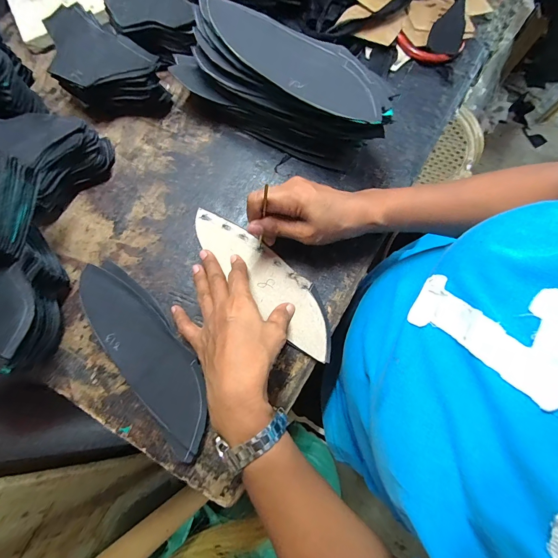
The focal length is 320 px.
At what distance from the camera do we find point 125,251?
1.234 ft

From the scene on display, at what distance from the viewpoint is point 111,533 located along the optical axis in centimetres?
60.4

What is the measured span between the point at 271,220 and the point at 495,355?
0.692 ft

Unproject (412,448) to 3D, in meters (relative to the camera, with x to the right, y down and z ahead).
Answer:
(0.085, 0.107, 0.203)

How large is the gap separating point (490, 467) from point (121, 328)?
1.090 feet

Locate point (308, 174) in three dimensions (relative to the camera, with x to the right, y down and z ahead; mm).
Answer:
(36, -129, 398)

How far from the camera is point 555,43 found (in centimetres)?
95.0

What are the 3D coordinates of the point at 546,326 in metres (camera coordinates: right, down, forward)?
(0.156, 0.028, 0.187)

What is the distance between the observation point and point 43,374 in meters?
0.344

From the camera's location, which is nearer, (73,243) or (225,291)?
(225,291)

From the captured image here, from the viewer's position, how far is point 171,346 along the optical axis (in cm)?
33.9

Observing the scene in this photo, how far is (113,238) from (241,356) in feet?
0.759

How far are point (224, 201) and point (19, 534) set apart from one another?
0.513 metres

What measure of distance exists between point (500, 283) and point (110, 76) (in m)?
0.441

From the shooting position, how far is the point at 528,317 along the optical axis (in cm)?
19.4

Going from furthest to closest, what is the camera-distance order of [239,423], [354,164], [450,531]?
[354,164] → [239,423] → [450,531]

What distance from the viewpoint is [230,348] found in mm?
267

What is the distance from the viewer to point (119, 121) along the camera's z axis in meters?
0.415

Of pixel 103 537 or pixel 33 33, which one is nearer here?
pixel 33 33

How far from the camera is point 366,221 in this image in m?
0.318

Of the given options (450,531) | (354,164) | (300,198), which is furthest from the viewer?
(354,164)

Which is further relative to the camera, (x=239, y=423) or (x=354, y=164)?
(x=354, y=164)

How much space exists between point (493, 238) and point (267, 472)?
24.0 centimetres
